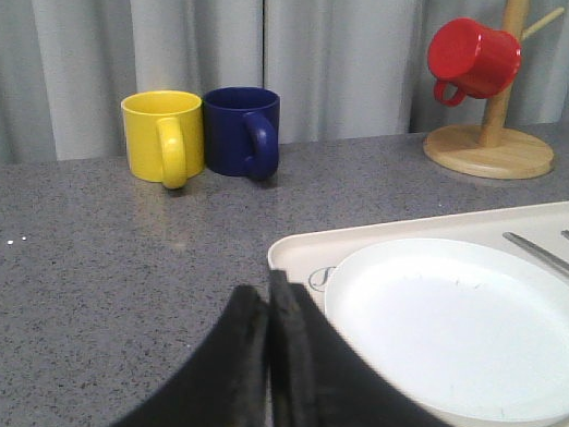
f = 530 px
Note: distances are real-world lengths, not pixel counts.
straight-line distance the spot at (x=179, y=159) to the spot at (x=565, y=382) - 376 mm
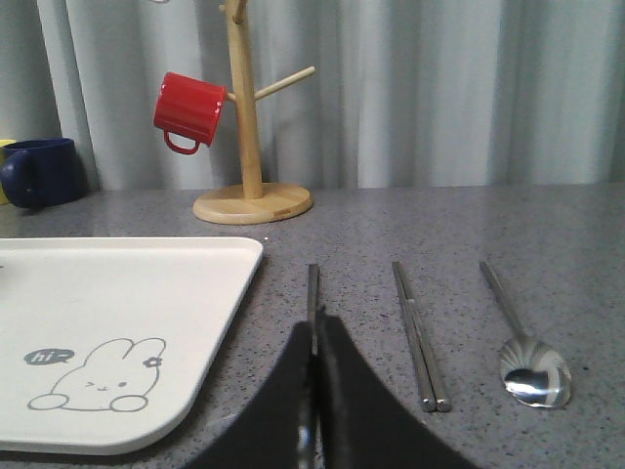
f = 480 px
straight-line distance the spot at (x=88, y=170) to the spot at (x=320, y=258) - 446 mm
